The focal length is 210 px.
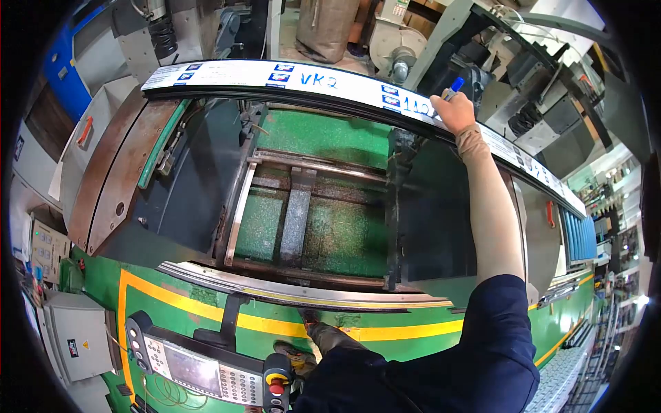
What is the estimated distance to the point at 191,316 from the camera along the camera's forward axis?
1203 mm

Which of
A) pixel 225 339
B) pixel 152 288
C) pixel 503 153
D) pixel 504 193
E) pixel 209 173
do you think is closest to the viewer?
pixel 504 193

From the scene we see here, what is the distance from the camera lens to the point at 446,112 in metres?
0.339

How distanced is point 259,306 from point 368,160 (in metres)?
1.531

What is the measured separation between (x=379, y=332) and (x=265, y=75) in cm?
162.8

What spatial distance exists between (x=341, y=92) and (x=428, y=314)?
1526 millimetres

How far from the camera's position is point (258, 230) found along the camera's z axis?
1489mm

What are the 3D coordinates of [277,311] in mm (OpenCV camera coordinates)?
(-395, 694, 1264)

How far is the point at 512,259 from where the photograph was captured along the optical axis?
23.7cm

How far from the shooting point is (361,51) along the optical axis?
2033 millimetres

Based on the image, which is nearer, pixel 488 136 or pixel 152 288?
pixel 488 136

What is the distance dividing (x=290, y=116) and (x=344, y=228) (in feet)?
4.332

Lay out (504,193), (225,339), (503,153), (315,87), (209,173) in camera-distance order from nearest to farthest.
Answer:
(504,193) → (315,87) → (503,153) → (225,339) → (209,173)

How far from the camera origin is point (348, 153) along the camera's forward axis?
1.937m

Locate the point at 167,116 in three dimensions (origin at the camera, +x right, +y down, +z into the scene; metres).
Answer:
(-0.405, -0.222, 0.354)

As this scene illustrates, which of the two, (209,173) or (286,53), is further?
(286,53)

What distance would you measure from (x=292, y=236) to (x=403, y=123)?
106.4cm

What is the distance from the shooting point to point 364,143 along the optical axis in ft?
6.550

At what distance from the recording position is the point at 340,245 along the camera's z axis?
1549mm

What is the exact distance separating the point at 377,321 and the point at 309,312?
0.490 metres

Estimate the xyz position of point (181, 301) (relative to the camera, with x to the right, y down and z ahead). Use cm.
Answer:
(-114.7, 69.2, 114.6)

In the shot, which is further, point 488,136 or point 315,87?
point 488,136

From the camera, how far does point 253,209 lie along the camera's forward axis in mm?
1536
